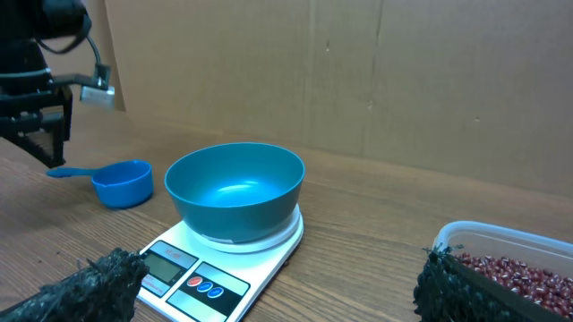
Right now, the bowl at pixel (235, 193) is 0.334 m from the gripper tips.
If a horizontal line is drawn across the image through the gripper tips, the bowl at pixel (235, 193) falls above it.
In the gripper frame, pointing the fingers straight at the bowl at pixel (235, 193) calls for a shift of 0.072 m to the left and 0.148 m down.
